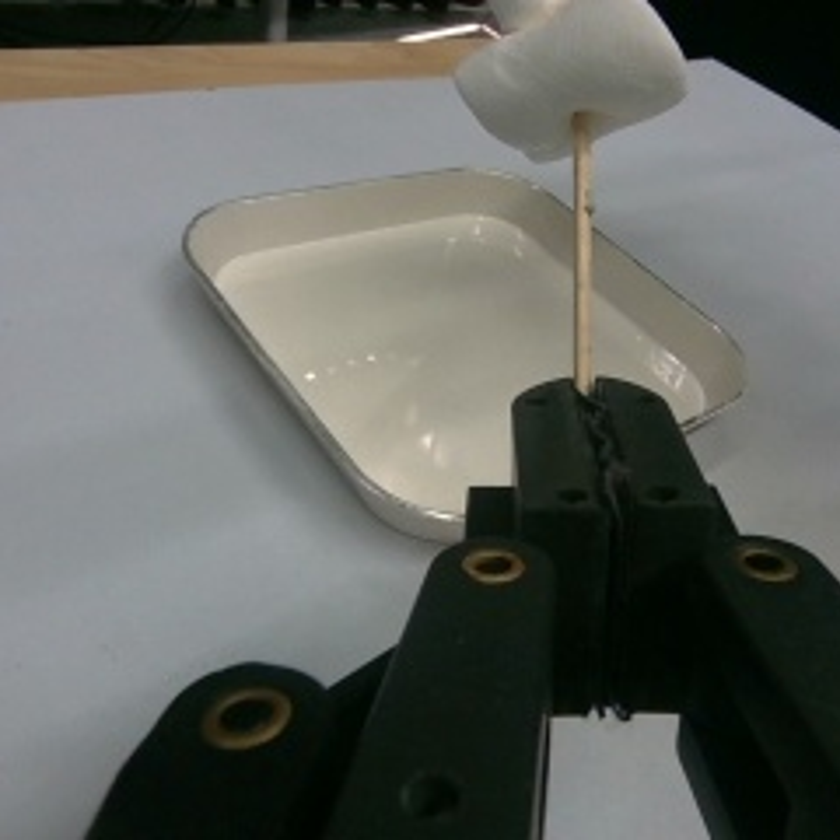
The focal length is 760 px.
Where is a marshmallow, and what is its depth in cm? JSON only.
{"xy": [596, 61], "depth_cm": 15.8}
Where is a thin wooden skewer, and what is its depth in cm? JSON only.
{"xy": [579, 117], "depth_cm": 17.0}
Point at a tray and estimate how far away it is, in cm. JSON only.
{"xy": [390, 285], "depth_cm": 27.0}
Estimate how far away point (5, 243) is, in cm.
24.1
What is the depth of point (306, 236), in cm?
27.4
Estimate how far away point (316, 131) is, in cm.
34.3
